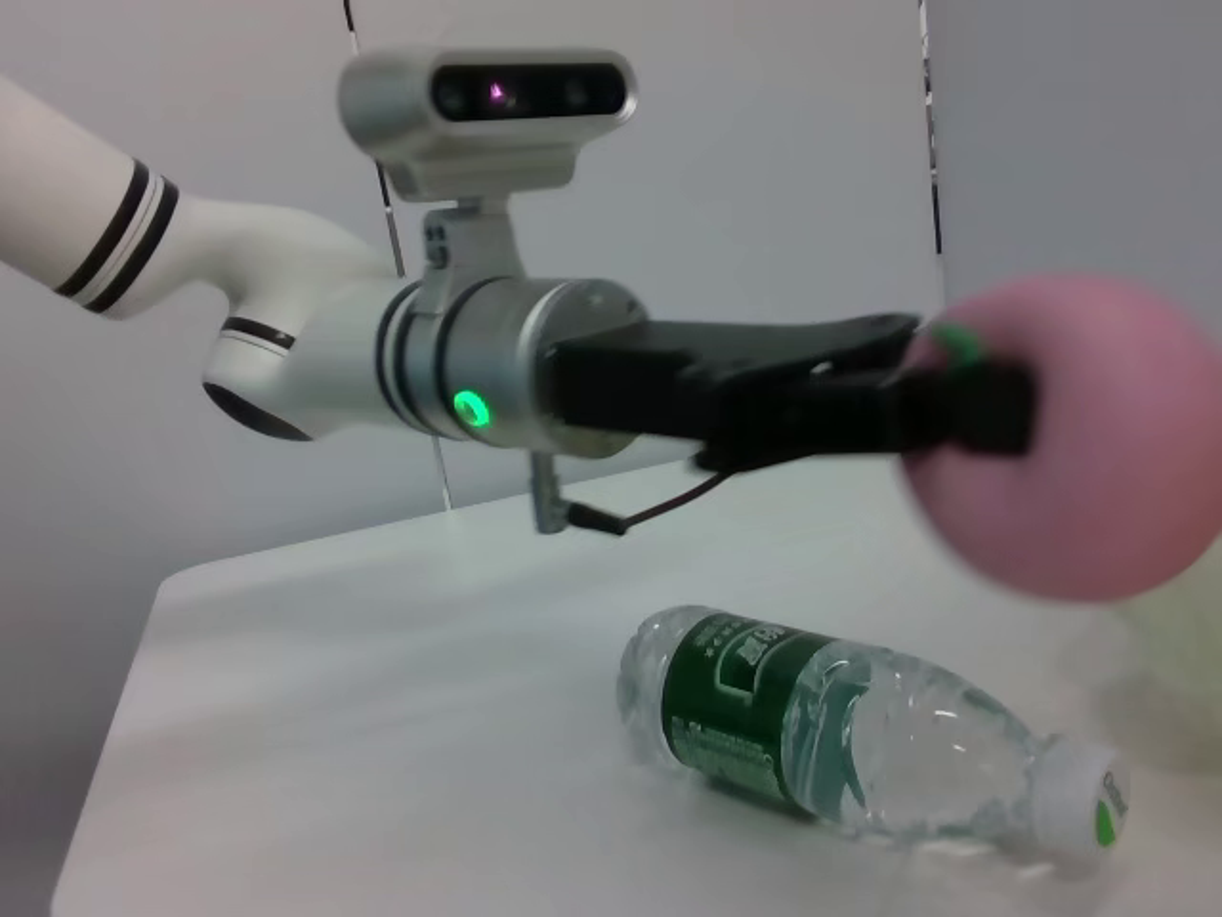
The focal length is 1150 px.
**What length does the bottle @ column 854, row 734 have in inches?**
7.0

**Compared to 3 inches, is the bottle @ column 854, row 734 wider? (Y/N)**
N.

**How far away from the viewer does the bottle @ column 854, row 734 sit in inches?**
14.4

